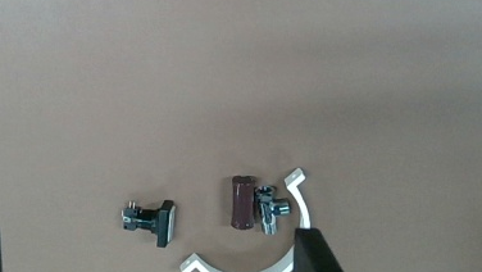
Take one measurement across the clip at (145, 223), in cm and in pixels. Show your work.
Physical span ≈ 6.4 cm
Edges: (123, 223), (173, 223)
Span in pixels = 173 - 123 = 50 px
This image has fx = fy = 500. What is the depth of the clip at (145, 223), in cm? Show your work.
Depth = focal length * physical span / span in pixels = 500 * 6.4 / 50 = 64.0 cm
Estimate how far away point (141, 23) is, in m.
0.612
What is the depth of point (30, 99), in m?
0.625
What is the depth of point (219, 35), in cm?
61.3
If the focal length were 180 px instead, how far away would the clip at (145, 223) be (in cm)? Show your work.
Depth = focal length * physical span / span in pixels = 180 * 6.4 / 50 = 23.0 cm
